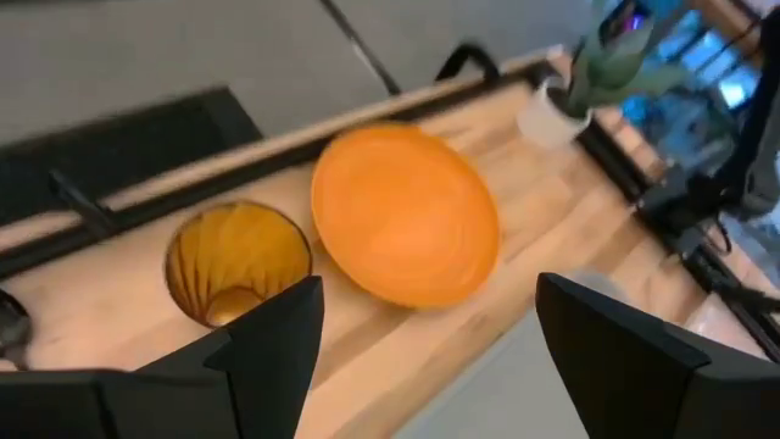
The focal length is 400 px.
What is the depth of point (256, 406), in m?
0.066
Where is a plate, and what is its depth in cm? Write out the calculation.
Location: (405, 212)
Edge pixels: (327, 147), (481, 284)
Apparent size = sqrt((481 - 327)**2 + (284 - 147)**2) = 206 px
Physical size ~ 24.7 cm
Depth = focal length * physical size / apparent size = 400 * 24.7 / 206 = 48.0 cm
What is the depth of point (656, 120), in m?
2.270
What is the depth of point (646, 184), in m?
0.713
